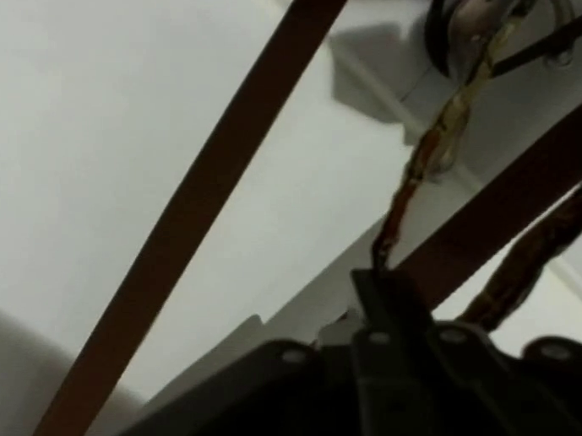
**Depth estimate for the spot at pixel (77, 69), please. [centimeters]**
23.4 centimeters

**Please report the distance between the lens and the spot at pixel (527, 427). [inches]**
3.6 inches

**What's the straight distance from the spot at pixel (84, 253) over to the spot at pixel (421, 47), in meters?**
0.161 meters

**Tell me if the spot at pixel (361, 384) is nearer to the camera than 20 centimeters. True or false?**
true

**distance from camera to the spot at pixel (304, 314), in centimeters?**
27.1 centimeters

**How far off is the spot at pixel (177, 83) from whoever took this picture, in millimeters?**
244 millimeters

